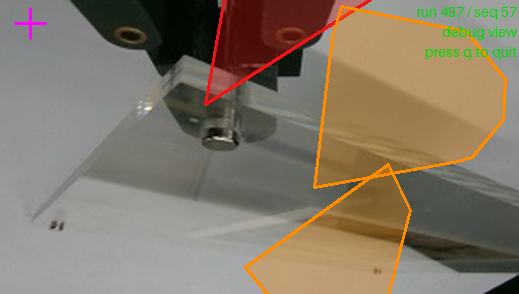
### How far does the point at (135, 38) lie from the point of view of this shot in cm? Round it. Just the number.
7

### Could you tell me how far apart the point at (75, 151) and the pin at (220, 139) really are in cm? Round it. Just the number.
16

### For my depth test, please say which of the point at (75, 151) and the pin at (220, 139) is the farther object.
point at (75, 151)

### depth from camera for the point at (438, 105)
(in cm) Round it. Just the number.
24

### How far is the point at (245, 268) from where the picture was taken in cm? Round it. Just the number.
36

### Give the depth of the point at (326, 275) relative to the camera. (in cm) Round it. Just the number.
41

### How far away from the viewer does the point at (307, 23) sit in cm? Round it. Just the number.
7

